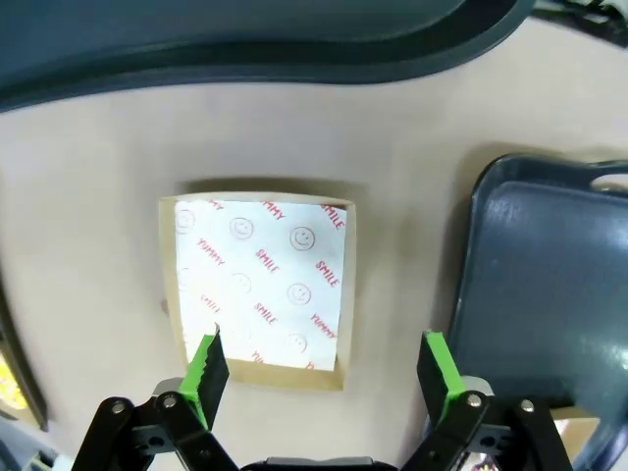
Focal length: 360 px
Could you tell me how far apart the spot at pixel (124, 183) and the spot at pixel (342, 352) really are? Answer: around 8.6 inches
I want to know how far the spot at pixel (124, 183) is from the camera. Answer: around 10.0 inches
Measure how far the spot at pixel (182, 131) and the spot at pixel (202, 57) are from each other. Answer: around 2.2 inches
Going by depth from the camera, is the spot at pixel (202, 57) the nearer one relative to the spot at pixel (109, 256)? Answer: yes
distance camera the spot at pixel (558, 341) Answer: around 9.5 inches
camera to the spot at pixel (342, 352) distance pls Answer: around 10.5 inches
I'd like to know the distance between the spot at pixel (109, 256) and the spot at pixel (233, 303). Answer: around 4.8 inches
